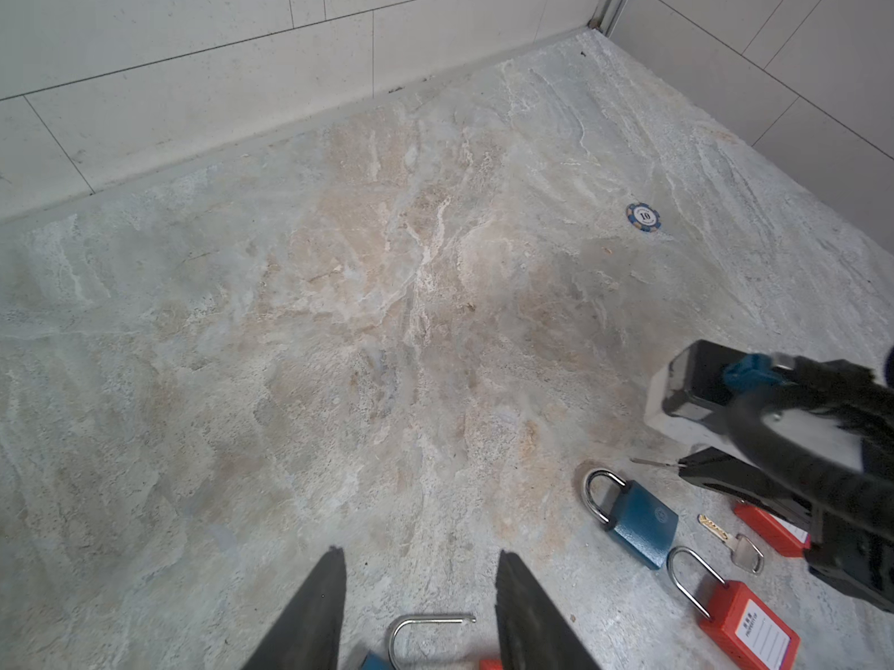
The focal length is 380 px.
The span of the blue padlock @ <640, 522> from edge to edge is 4 centimetres.
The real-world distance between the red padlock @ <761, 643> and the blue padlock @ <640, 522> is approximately 9 centimetres.
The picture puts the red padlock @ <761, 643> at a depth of 25 centimetres.
